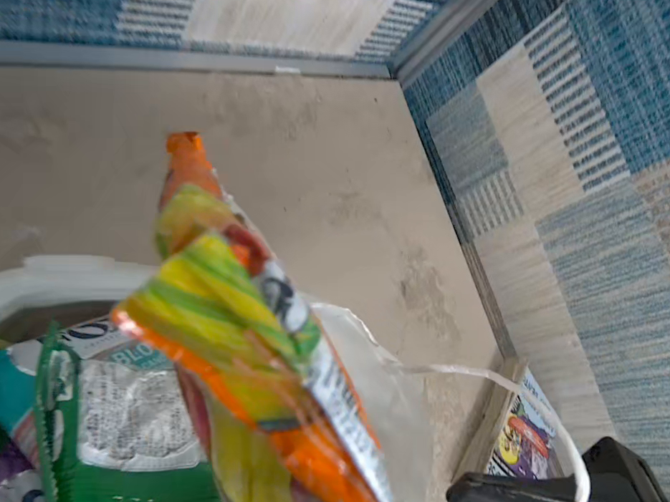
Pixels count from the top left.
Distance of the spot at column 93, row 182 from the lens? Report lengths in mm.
I'd say 465 mm.
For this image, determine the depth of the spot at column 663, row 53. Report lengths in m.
I'd estimate 0.505 m.
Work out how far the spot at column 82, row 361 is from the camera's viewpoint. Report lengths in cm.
Maybe 26.3 cm.
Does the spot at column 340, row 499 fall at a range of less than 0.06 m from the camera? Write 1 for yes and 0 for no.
0
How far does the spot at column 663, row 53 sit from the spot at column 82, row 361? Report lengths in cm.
My estimate is 60.6 cm.
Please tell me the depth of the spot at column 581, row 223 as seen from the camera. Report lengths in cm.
61.1 cm from the camera.
